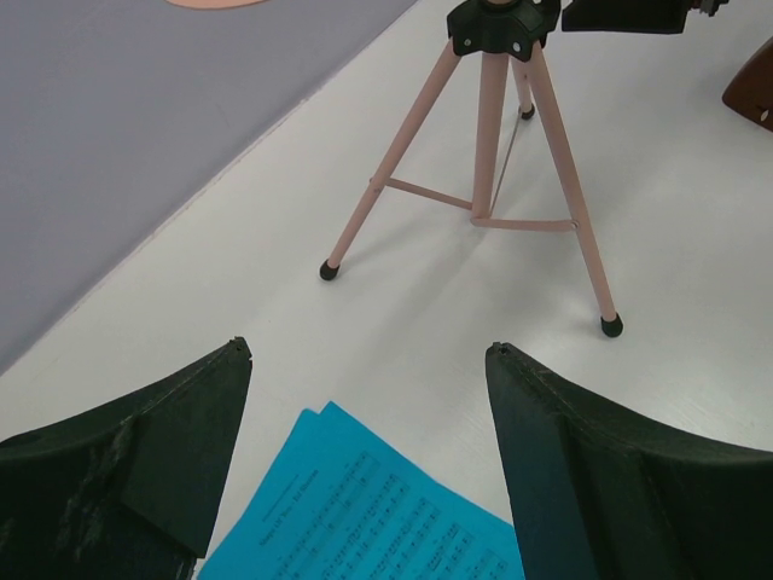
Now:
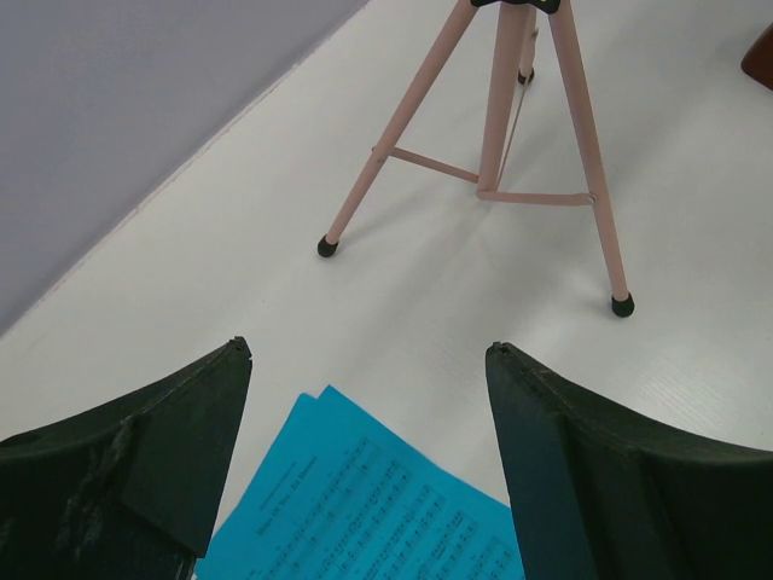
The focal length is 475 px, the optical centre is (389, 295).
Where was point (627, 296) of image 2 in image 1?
[615, 317]
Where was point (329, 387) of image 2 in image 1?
[330, 403]
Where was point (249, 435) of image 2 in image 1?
[254, 449]
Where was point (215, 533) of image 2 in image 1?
[217, 539]
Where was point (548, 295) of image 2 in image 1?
[540, 315]
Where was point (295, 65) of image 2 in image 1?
[302, 101]
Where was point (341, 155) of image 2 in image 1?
[344, 184]
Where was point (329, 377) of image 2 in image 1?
[330, 393]
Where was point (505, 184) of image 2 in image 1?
[498, 211]
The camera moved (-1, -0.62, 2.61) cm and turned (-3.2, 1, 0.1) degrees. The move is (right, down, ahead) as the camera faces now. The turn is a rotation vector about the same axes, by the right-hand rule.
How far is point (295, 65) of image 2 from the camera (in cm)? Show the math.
Match in image 1: (302, 101)
Lens distortion: small
Corrected for the turn = (302, 101) rotated by (3.2, -1, -0.1) degrees = (291, 69)
Disparity in x = 291 − 295 = -4 px, too small to triangulate
Depth by eye ≈ 61.5 cm
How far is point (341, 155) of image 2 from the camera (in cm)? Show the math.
Match in image 1: (344, 184)
Lens distortion: small
Corrected for the turn = (344, 184) rotated by (3.2, -1, -0.1) degrees = (335, 155)
Disparity in x = 335 − 341 = -6 px, too small to triangulate
Depth by eye ≈ 56.2 cm
